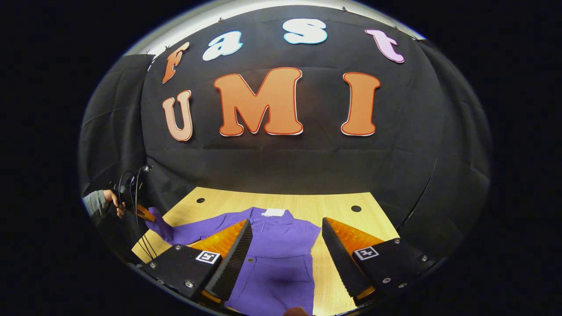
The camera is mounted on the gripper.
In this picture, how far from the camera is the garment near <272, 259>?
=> Roughly 0.342 m.
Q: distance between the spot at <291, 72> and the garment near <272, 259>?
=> Roughly 0.707 m.
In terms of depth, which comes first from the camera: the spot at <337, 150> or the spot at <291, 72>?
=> The spot at <291, 72>.
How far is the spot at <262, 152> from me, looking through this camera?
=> Roughly 0.605 m.
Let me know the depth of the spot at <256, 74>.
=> Roughly 0.423 m.
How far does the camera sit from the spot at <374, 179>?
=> Roughly 0.625 m.
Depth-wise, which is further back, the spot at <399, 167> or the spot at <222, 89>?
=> The spot at <399, 167>.
